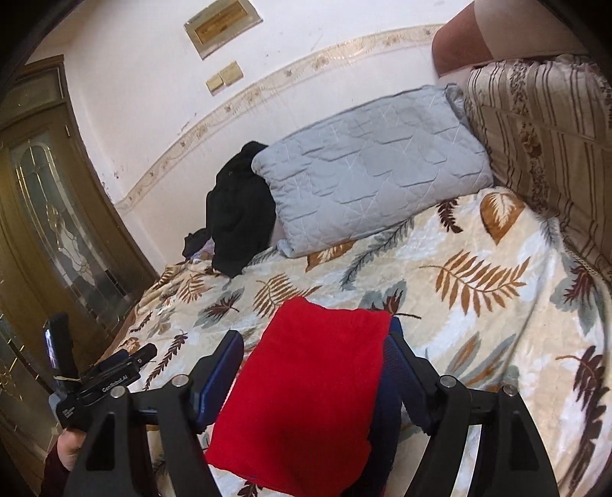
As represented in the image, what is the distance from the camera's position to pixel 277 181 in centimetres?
58.0

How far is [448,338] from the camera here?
0.802 ft

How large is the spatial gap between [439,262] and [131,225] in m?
1.634

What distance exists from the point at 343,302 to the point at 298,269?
186 mm

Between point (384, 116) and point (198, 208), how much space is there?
991 millimetres

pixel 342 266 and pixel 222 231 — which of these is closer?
pixel 342 266

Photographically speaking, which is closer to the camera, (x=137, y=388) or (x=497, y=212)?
(x=497, y=212)

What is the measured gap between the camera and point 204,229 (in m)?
1.144

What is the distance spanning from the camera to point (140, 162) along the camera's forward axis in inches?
38.54

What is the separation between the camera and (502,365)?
0.560ft

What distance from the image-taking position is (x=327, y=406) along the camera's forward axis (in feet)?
0.641

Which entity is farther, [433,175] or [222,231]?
[222,231]

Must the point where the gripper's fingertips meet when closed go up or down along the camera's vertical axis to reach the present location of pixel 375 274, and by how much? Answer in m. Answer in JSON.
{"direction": "up", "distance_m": 0.027}

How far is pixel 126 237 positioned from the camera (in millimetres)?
1153

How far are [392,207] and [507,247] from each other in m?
0.259

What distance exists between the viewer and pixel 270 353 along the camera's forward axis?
0.967ft

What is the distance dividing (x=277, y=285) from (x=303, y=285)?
78 mm

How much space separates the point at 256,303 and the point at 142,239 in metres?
1.260

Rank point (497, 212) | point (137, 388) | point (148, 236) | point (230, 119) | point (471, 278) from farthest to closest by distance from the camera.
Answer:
point (148, 236)
point (230, 119)
point (137, 388)
point (497, 212)
point (471, 278)

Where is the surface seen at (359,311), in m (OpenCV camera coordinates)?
(0.064, 0.055, 0.300)

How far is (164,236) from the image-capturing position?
125.8 centimetres

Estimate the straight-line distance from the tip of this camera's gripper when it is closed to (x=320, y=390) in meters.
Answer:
0.123

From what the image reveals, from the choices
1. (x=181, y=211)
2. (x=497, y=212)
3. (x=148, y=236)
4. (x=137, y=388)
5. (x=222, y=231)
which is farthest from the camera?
(x=148, y=236)

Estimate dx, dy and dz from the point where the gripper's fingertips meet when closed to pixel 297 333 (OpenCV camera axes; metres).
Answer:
(-0.019, 0.053, 0.189)

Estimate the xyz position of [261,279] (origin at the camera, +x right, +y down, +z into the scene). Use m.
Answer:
(-0.124, 0.027, 0.591)

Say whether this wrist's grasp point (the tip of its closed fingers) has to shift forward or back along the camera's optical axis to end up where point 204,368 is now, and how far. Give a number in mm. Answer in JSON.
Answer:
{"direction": "back", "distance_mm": 47}

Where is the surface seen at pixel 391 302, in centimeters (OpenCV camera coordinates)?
(12.5, 5.2, 34.7)
